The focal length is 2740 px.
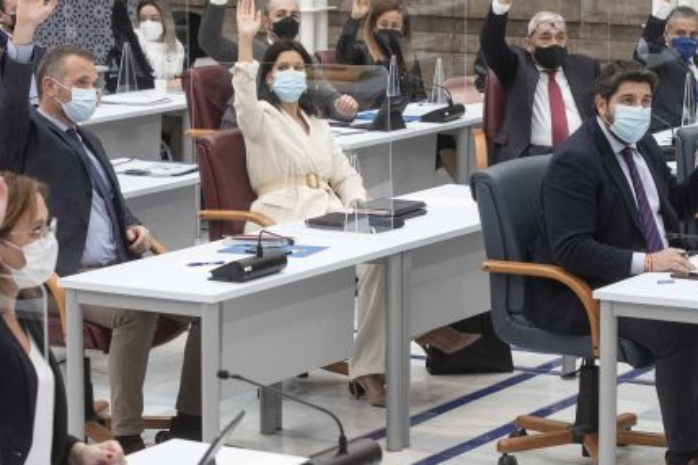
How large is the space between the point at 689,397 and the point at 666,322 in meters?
0.27

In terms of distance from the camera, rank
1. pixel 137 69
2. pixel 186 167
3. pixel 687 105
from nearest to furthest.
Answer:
pixel 186 167 < pixel 687 105 < pixel 137 69

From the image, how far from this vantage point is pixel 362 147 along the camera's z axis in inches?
531

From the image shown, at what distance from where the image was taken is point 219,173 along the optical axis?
35.8ft

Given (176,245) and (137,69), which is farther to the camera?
(137,69)

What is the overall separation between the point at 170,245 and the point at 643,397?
2.37m

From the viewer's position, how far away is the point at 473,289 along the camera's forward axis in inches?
427

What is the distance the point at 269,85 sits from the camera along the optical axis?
37.3 feet

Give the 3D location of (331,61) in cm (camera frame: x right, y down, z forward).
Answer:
(-10, -105, 1673)

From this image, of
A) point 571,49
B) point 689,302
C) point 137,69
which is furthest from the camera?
point 571,49

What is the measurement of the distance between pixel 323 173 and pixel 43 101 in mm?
1694

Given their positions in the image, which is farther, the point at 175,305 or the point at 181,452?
the point at 175,305

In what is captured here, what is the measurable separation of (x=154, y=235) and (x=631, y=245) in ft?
10.6

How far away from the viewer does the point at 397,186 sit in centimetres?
1455

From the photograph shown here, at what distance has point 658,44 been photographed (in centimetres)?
1520

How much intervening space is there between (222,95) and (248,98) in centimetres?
348

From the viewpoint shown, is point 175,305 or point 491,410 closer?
point 175,305

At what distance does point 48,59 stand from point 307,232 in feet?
3.76

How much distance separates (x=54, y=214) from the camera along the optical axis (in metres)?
9.76

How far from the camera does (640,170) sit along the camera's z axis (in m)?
9.62

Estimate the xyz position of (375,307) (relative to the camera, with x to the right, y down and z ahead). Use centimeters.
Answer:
(10, 29, 1043)

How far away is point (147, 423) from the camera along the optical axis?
32.2 ft

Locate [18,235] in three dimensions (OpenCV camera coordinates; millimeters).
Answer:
(-775, 8, 6432)
